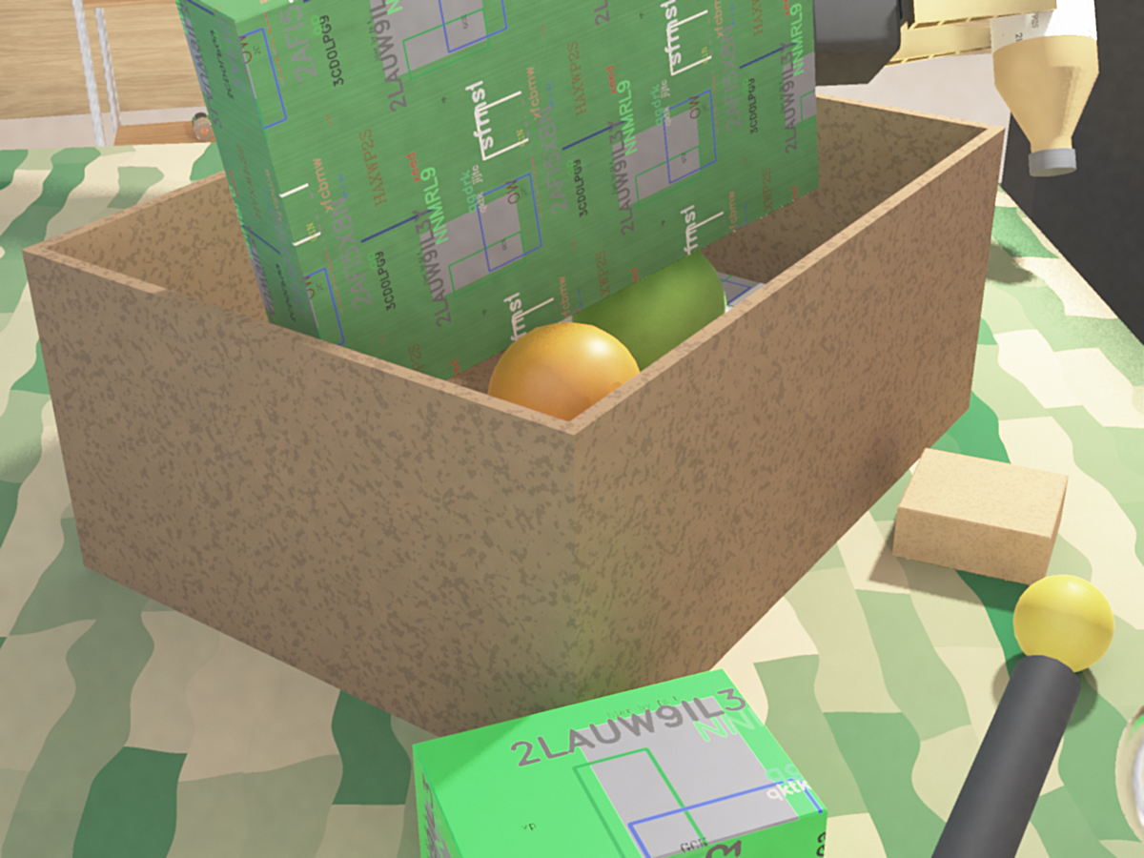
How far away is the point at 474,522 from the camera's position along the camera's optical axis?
591mm

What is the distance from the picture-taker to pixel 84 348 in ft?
2.285

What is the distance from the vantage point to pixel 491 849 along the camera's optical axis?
51.7 cm

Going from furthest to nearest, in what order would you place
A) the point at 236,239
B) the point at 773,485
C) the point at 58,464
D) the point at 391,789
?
the point at 58,464, the point at 236,239, the point at 773,485, the point at 391,789

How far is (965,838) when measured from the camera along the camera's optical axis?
0.452 meters

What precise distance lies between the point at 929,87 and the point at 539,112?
3.461m

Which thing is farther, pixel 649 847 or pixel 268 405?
pixel 268 405

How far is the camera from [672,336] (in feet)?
2.504

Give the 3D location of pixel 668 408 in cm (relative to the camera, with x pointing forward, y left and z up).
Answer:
(59.5, -3.7, 0.8)

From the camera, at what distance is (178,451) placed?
687mm

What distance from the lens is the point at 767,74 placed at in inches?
28.95

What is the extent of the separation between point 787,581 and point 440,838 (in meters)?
0.263

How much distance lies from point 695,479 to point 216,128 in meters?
0.241

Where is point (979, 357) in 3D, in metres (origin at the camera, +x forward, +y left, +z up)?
(0.968, -0.253, 0.045)

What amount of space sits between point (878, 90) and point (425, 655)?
137.61 inches

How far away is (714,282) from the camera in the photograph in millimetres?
782

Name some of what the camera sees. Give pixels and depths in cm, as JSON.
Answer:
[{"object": "bottle", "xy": [1047, 77], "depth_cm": 102.6}, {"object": "ball", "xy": [1064, 622], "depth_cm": 67.0}]

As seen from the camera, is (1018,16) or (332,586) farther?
(1018,16)
